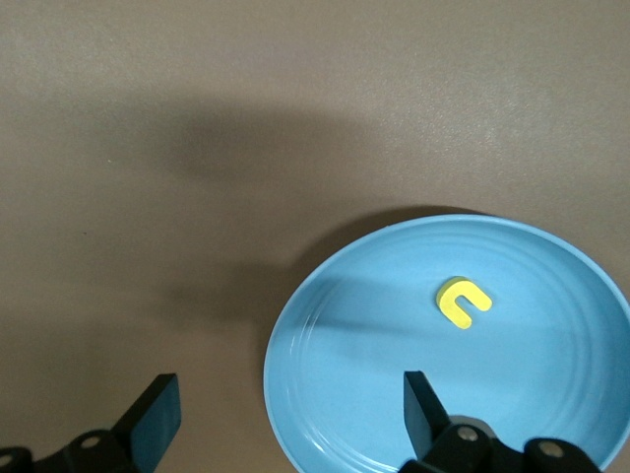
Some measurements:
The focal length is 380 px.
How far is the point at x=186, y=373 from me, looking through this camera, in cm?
Roughly 24.0 cm from the viewpoint.
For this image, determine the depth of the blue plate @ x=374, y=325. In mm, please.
Looks like 218 mm.
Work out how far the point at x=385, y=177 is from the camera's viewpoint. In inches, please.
The camera is 7.8 in from the point at x=385, y=177.
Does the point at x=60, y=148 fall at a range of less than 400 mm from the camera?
Yes
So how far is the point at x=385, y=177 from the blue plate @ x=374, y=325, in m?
0.084 m or so.
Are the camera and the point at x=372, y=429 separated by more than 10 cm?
Yes
